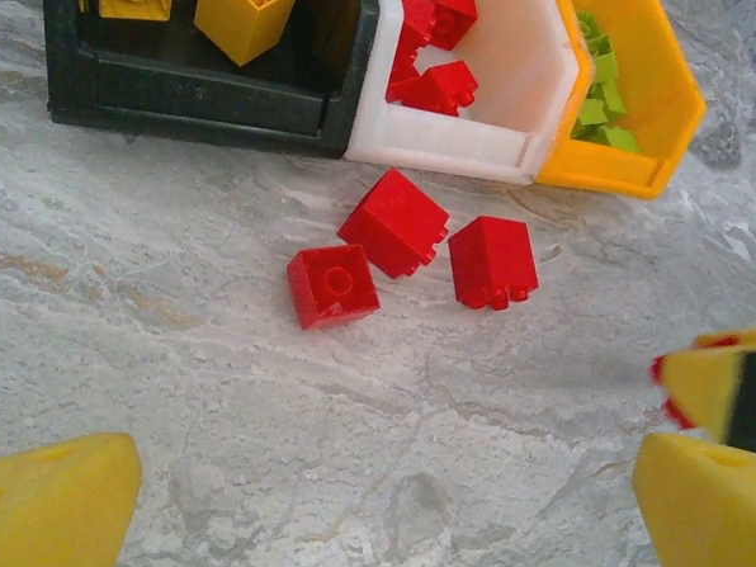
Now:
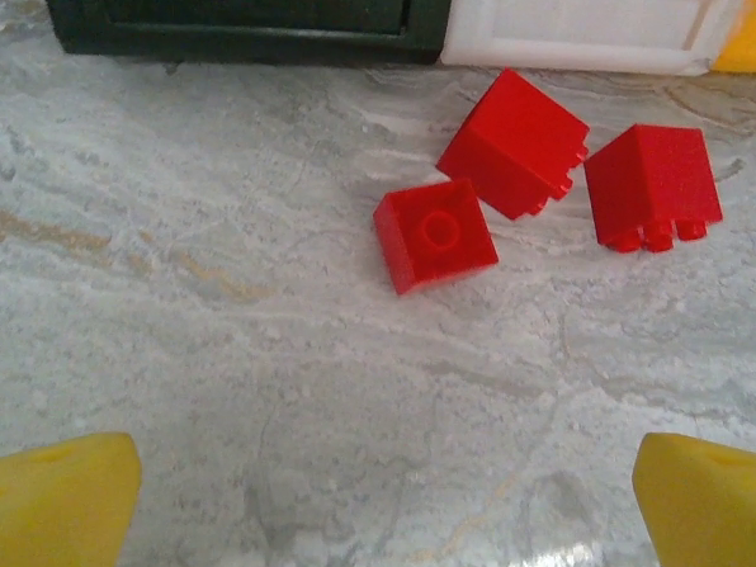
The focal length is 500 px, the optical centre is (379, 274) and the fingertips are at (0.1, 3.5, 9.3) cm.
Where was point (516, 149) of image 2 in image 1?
[397, 225]
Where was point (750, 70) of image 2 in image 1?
[560, 185]
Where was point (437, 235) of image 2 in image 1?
[336, 285]
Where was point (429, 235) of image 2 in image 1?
[330, 284]
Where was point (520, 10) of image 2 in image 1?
[404, 129]
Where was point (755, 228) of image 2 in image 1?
[568, 297]
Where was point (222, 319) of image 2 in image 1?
[159, 341]
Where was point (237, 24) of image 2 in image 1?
[195, 117]
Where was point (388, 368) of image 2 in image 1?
[292, 387]
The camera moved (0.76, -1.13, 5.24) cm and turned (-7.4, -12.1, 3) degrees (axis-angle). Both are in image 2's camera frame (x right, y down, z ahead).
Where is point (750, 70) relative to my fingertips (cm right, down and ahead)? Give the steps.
In image 1: (560, 185)
Lens distortion: too large to triangulate
Depth ≈ 21.3 cm
Right of the camera ≈ 16.1 cm
Down from the camera ≈ -8.8 cm
From the fingertips = (right, down, depth) − fingertips = (16.1, -8.8, 21.3) − (0.1, 3.5, 9.3) = (16.0, -12.3, 12.0) cm
Between the fingers? no
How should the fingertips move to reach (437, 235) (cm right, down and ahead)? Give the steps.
In image 1: (336, 285)
Lens distortion: small
Without the rotation = (336, 285) rotated by (7.4, 12.1, -3) degrees = (441, 219)
Parallax in y = 219 − 235 = -16 px
Pixels from centre = 219 − 274 = -55 px
Depth = (focal length × move down − pixels from centre × move ahead) ÷ parallax = (500 × (-1.13) − (-55) × 5.24) ÷ (-16) = (-565 − (-288.2)) ÷ (-16) = -276.8 ÷ (-16) = 17.3 cm
Right of the camera = (x − centre x) × depth ÷ focal length = (437 − 379) × 17.3 ÷ 500 = 2.0 cm
Down from the camera = (y − centre y) × depth ÷ focal length = (235 − 274) × 17.3 ÷ 500 = -1.3 cm
From the fingertips = (right, down, depth) − fingertips = (2.0, -1.3, 17.3) − (0.1, 3.5, 9.3) = (1.9, -4.8, 8.0) cm
Between the fingers? no
